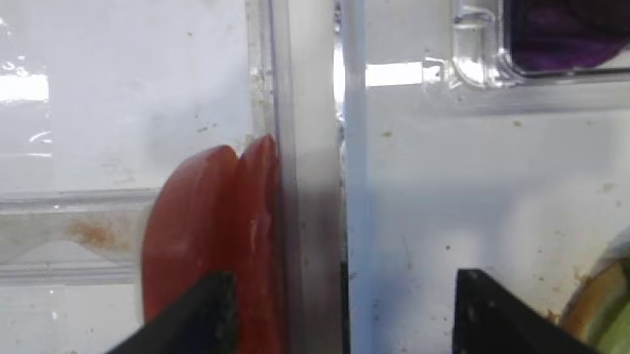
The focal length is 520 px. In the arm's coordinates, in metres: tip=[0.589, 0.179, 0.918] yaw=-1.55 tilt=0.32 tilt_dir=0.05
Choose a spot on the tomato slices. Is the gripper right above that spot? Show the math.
Tomato slices: at (218, 259)
Going straight down, the gripper lands at: (344, 246)
Gap right in the image ≈ -0.035 m
Gap up in the image ≈ 0.007 m (measured parallel to the ground, though from here the point appears below the landing spot)
Image right, in the arm's axes = (cos(yaw), sin(yaw)) = (cos(-1.55), sin(-1.55)) = (0.021, -1.000)
Image up, in the arm's axes = (-sin(yaw), cos(yaw)) = (1.000, 0.021)
Move = gap right · image right + gap up · image up = -0.035 · (0.021, -1.000) + 0.007 · (1.000, 0.021) = (0.006, 0.035) m
Target = tip + move = (0.589, 0.179) + (0.006, 0.035) = (0.595, 0.214) m
Distance to move = √(0.006² + 0.035²) = 0.036 m
Lined up (within 0.02 m)? 0.036 ≥ 0.02, so no
